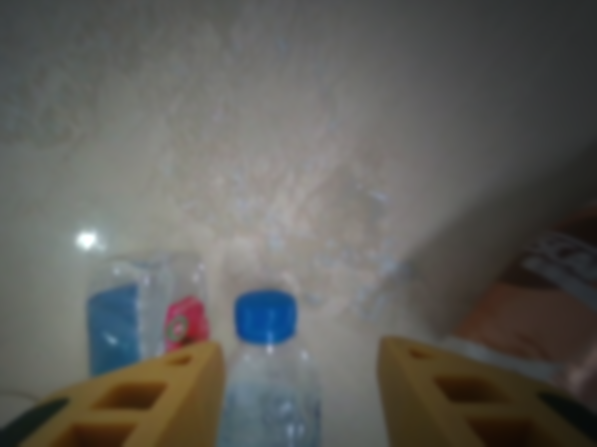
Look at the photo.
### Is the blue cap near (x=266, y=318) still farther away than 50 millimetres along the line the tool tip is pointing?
yep

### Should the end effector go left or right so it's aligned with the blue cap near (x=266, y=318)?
left

